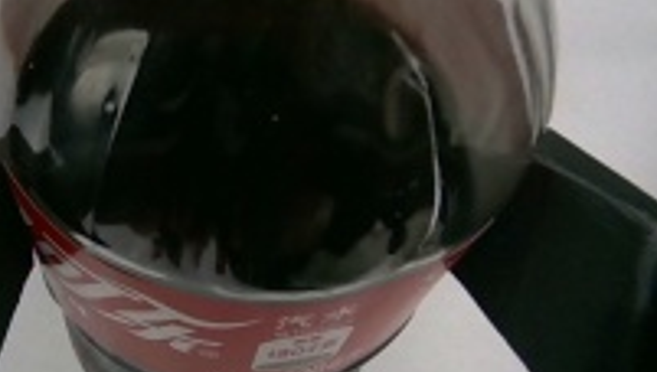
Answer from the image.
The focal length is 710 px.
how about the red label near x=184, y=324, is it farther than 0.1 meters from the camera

no

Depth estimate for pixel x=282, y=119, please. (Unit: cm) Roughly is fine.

It's roughly 7 centimeters from the lens.

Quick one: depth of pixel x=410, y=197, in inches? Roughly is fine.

3 inches from the camera.

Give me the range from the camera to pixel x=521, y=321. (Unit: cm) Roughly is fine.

I'd say 10 centimeters.

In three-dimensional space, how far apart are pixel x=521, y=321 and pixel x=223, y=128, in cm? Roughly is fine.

About 5 centimeters apart.

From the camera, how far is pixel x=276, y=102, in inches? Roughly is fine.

About 3 inches.

